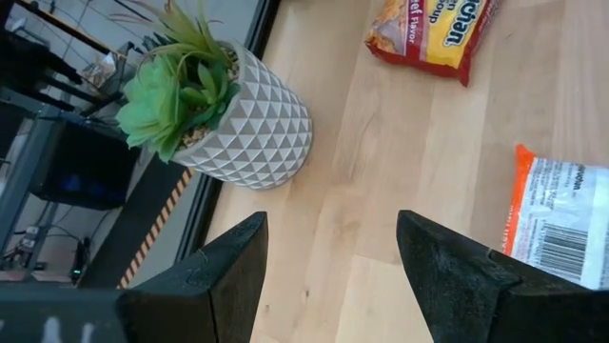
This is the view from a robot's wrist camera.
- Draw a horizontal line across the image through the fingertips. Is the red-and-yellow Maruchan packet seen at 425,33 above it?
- Yes.
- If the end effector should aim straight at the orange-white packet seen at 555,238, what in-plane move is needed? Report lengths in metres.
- Just 0.146 m to the right and 0.048 m down.
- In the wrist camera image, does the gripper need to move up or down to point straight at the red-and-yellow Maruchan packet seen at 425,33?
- Up from the camera's view.
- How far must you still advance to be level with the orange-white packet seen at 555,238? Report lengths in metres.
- Approx. 0.071 m.
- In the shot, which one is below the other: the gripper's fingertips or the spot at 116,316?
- In the shot, the spot at 116,316 is below the gripper's fingertips.
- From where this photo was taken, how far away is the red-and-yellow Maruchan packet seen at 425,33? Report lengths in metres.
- I'd say 0.278 m.
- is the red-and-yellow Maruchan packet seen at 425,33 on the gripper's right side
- Yes
